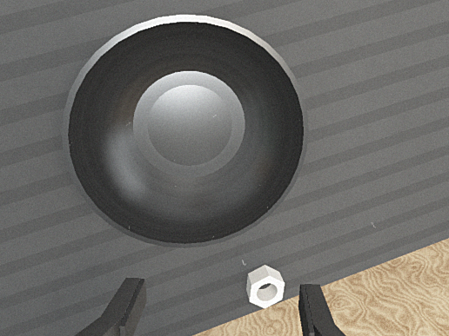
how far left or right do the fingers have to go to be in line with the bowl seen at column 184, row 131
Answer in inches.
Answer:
Left: 1.2 inches
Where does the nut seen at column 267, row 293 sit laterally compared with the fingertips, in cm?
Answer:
Right: 2.6 centimetres
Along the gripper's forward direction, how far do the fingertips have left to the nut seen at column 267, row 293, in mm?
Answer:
About 95 millimetres
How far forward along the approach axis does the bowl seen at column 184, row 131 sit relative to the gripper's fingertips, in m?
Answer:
About 0.083 metres
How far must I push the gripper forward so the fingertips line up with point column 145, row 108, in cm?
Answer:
About 7.8 centimetres
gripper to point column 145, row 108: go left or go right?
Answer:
Left
